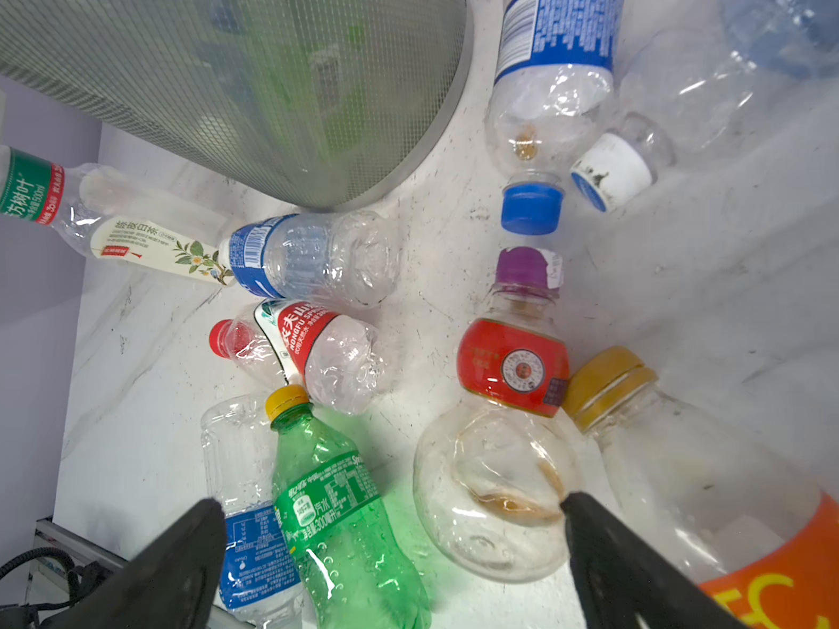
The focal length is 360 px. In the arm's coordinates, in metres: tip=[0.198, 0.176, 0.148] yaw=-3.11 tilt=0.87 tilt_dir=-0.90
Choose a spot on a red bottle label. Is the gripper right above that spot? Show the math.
Red bottle label: pixel (511, 362)
Going straight down, the gripper lands at: (522, 443)
Offset right in the picture ≈ 0.012 m (measured parallel to the ground, though from here the point appears left of the landing spot)
Offset up in the picture ≈ 0.041 m
Picture right, in the arm's axes = (cos(yaw), sin(yaw)) = (cos(-3.11), sin(-3.11)) = (-1.000, -0.032)
Picture up, in the arm's axes = (-sin(yaw), cos(yaw)) = (0.032, -1.000)
Move = offset right * picture right + offset up * picture up = 0.012 * (-1.000, -0.032) + 0.041 * (0.032, -1.000) = (-0.011, -0.041) m
Goal = tip + move = (0.198, 0.176) + (-0.011, -0.041) = (0.187, 0.135) m
Distance to move = sqrt((-0.011)^2 + (-0.041)^2) = 0.042 m
Lined up (within 0.02 m)? 0.042 >= 0.02, so no
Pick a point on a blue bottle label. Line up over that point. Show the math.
Blue bottle label: pixel (553, 32)
Going straight down, the gripper lands at: (522, 443)
Offset right in the picture ≈ 0.043 m
Offset up in the picture ≈ 0.187 m
Picture right, in the arm's axes = (cos(yaw), sin(yaw)) = (cos(-3.11), sin(-3.11)) = (-1.000, -0.032)
Picture up, in the arm's axes = (-sin(yaw), cos(yaw)) = (0.032, -1.000)
Move = offset right * picture right + offset up * picture up = 0.043 * (-1.000, -0.032) + 0.187 * (0.032, -1.000) = (-0.037, -0.188) m
Goal = tip + move = (0.198, 0.176) + (-0.037, -0.188) = (0.161, -0.012) m
Distance to move = sqrt((-0.037)^2 + (-0.188)^2) = 0.192 m
Lined up to begin with (within 0.02 m)? 0.192 >= 0.02, so no
